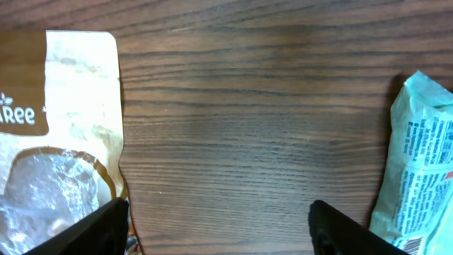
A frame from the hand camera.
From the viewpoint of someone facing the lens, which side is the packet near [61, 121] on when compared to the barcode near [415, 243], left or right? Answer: right
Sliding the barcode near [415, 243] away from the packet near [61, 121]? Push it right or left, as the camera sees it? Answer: right
